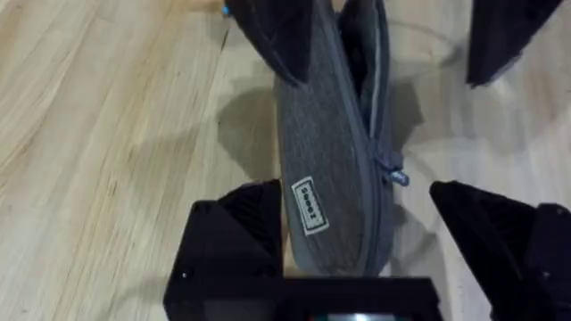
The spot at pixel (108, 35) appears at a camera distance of 326 mm.
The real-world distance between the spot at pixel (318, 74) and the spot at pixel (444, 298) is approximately 194 mm.
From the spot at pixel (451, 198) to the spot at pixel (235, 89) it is 213 mm.
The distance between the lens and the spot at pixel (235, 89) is 308 mm.
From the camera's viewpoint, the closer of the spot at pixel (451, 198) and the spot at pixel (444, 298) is the spot at pixel (451, 198).
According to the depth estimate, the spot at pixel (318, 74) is 214 mm from the camera.
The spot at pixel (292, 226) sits 246 mm from the camera.
